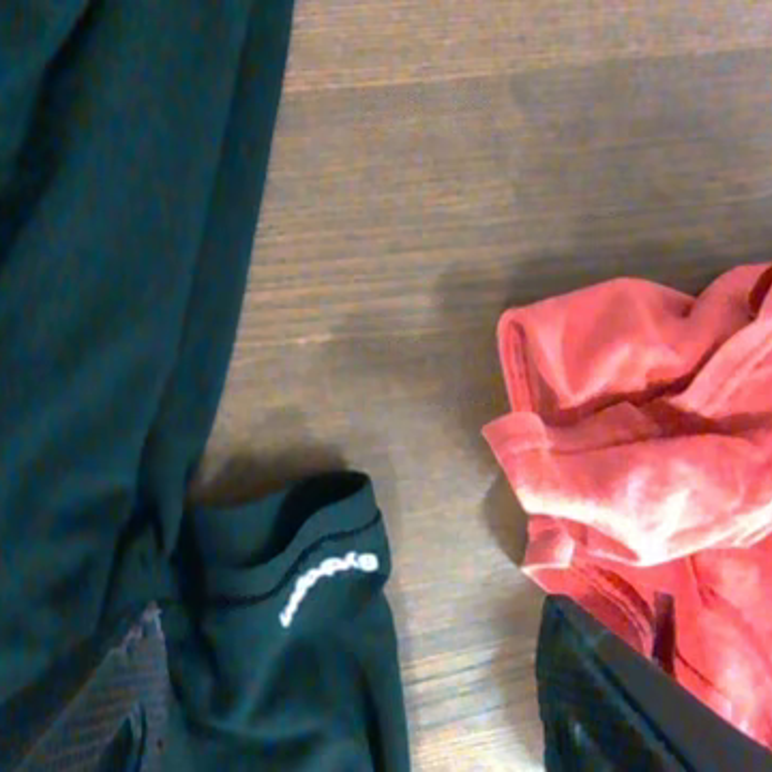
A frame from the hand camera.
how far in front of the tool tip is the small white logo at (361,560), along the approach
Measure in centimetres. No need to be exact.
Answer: 15 centimetres
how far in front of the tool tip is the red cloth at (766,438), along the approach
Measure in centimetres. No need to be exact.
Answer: 14 centimetres
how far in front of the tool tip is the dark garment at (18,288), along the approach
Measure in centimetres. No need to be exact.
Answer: 17 centimetres
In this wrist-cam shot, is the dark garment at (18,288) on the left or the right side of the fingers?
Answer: Left
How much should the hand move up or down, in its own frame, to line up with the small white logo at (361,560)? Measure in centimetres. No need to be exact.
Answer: Down 11 centimetres
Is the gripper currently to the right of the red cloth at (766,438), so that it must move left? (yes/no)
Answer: No
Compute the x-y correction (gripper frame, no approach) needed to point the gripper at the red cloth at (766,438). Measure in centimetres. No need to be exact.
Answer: Right 15 centimetres, then down 5 centimetres
